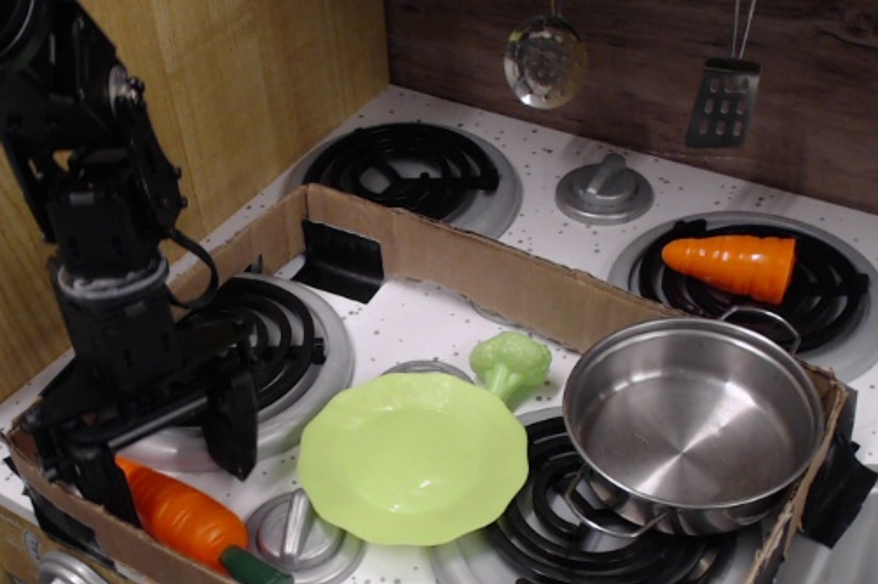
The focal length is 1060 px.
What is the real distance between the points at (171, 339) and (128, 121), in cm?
9.1
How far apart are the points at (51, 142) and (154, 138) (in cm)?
3.9
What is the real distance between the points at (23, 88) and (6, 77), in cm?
1.9
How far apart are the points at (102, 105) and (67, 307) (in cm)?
9.9
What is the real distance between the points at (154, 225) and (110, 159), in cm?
3.3
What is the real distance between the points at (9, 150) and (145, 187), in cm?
4.6
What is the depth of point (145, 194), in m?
0.373
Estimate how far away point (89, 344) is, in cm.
41.5
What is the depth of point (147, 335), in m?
0.406
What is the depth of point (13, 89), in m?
0.308
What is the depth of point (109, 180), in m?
0.378
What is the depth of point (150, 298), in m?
0.400
